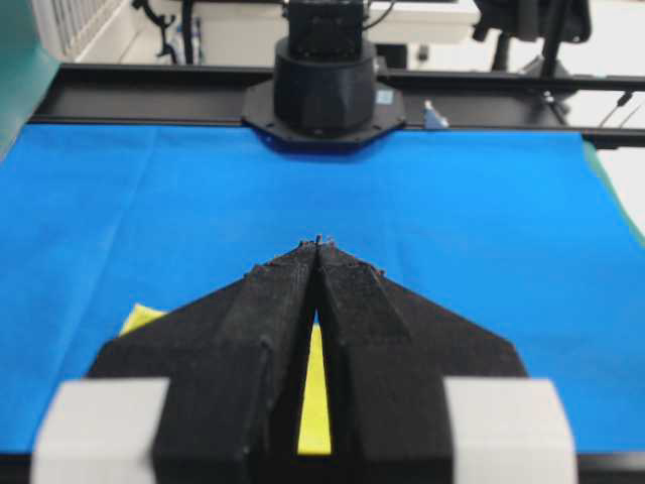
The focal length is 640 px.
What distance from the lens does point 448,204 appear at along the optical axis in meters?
0.684

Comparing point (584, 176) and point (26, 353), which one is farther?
point (584, 176)

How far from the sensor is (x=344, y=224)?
0.650 m

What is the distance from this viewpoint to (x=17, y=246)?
613 millimetres

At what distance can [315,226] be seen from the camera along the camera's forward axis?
64.5 centimetres

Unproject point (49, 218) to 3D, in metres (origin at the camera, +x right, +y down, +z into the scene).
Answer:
(-0.268, -0.020, 0.657)

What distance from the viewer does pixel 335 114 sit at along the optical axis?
0.747m

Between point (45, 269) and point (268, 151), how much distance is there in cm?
30.0

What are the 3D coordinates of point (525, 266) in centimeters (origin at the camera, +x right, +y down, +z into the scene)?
(19.9, 2.7, 59.3)

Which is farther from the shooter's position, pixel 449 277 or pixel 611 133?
pixel 611 133

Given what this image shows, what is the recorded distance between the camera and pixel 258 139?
80.8 centimetres

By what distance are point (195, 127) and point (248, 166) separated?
0.417 ft

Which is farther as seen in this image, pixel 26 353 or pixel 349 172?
pixel 349 172

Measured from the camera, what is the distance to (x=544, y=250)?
0.615 metres

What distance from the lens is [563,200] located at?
2.288 feet

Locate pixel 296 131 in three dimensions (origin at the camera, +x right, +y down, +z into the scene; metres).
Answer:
(-0.017, -0.127, 0.764)

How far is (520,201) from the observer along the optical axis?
2.270 feet

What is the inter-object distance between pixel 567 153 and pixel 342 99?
0.964 ft

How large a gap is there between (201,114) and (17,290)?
361mm

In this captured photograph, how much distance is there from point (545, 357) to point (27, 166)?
23.50 inches

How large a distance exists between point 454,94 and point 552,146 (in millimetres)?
182
